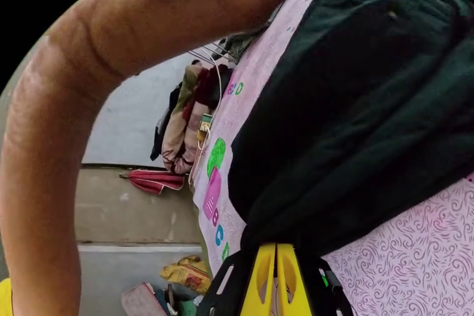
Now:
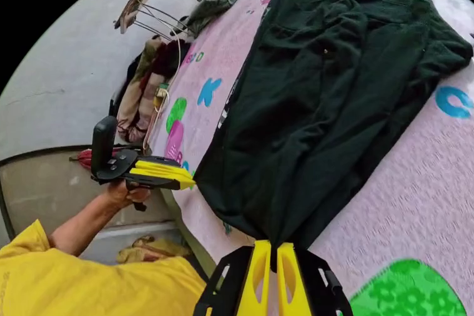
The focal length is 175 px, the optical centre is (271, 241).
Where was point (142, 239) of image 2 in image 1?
[188, 258]
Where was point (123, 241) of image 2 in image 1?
[169, 258]
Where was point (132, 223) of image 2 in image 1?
[180, 242]
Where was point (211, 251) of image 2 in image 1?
out of view
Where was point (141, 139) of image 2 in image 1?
[187, 173]
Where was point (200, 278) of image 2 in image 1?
out of view
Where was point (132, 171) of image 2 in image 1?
moved
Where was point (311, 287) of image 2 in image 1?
on the gripper
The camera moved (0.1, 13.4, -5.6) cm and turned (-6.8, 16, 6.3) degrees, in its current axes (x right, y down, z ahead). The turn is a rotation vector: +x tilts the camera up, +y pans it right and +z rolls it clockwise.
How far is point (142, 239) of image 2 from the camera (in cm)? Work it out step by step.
In image 1: (188, 258)
Lens distortion: too large to triangulate
Depth by eye ≈ 152.7 cm
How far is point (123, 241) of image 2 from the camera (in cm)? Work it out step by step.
In image 1: (169, 258)
Lens distortion: too large to triangulate
Depth by eye ≈ 139.3 cm
